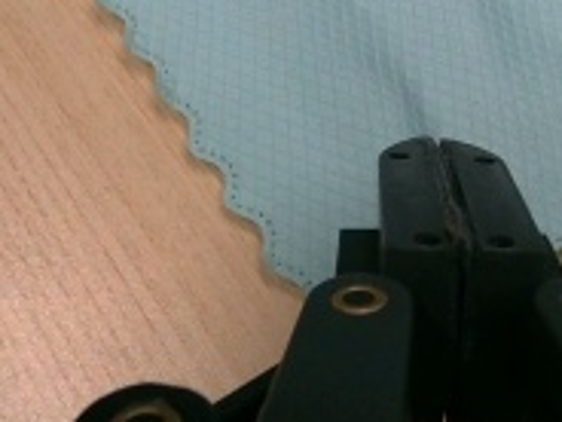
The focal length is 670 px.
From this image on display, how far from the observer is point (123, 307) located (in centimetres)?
11.9

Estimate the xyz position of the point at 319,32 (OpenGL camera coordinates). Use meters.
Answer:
(0.008, 0.038, -0.138)

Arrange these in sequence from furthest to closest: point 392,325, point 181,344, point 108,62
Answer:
point 108,62
point 181,344
point 392,325

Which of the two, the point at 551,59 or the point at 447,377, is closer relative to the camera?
the point at 447,377

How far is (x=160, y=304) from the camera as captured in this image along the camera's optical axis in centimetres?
11.8

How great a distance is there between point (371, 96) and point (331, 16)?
2.2cm

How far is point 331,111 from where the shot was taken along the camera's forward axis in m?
0.130

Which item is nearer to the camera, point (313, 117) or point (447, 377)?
point (447, 377)

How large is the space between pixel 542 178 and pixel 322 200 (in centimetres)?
4.2

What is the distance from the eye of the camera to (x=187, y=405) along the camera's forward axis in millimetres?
63

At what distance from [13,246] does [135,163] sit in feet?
0.082

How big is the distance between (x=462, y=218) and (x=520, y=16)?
7.3 cm

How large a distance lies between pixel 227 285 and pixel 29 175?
0.044 metres

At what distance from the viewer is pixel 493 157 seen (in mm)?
95

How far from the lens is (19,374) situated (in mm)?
116

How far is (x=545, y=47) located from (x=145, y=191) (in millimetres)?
86

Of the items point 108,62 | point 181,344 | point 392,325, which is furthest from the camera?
point 108,62

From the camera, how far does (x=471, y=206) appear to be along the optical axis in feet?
0.270

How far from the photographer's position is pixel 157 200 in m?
0.126

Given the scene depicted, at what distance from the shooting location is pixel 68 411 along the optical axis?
11.3 cm

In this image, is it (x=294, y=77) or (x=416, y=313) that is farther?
(x=294, y=77)

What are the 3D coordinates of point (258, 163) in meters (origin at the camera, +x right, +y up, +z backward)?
(-0.004, 0.009, -0.127)

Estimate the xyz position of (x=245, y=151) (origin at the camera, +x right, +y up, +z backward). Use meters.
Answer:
(-0.006, 0.011, -0.129)
